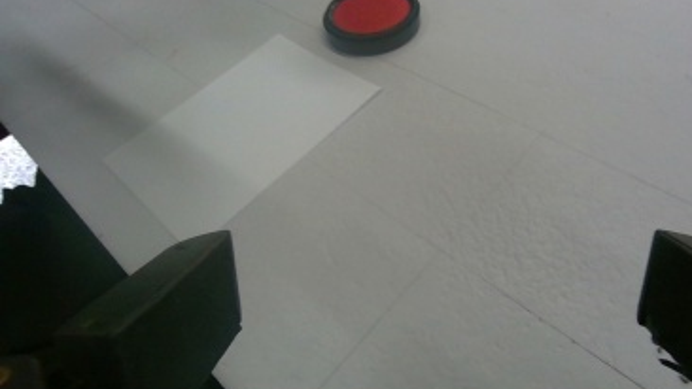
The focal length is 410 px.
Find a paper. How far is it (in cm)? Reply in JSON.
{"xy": [205, 159], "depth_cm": 24.6}
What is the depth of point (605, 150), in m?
0.217
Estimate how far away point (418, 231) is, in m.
0.204
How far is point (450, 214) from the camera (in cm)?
20.7
